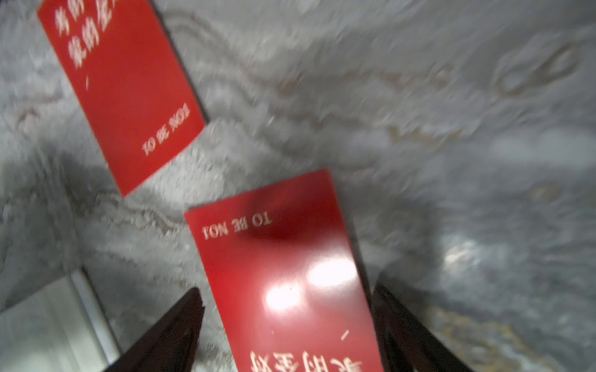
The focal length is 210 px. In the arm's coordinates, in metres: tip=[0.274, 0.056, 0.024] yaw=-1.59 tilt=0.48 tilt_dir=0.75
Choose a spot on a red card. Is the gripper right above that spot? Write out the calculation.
Red card: at (272, 241)
Going straight down, the gripper lands at: (300, 280)
Offset right in the image ≈ -0.016 m
Offset up in the image ≈ 0.019 m
Image right, in the arm's axes = (cos(yaw), sin(yaw)) = (cos(-1.59), sin(-1.59)) = (-0.019, -1.000)
Image up, in the arm's axes = (-sin(yaw), cos(yaw)) = (1.000, -0.019)
Move = offset right · image right + offset up · image up = -0.016 · (-0.019, -1.000) + 0.019 · (1.000, -0.019) = (0.019, 0.016) m
New position = tip + move = (0.274, 0.056) + (0.019, 0.016) = (0.293, 0.072) m
Length of the move = √(0.019² + 0.016²) = 0.025 m
Lined up (within 0.02 m)? 0.025 ≥ 0.02, so no
